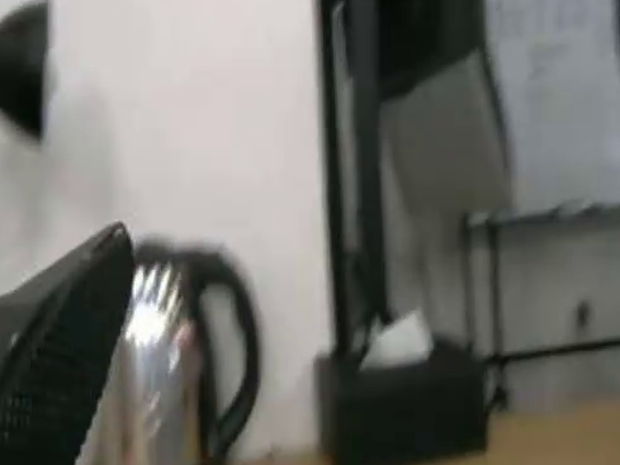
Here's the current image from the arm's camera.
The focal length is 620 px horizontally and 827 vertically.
closer to camera (the kettle vs pixel (x=181, y=23)): the kettle
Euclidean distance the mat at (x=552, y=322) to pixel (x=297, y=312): mat not found
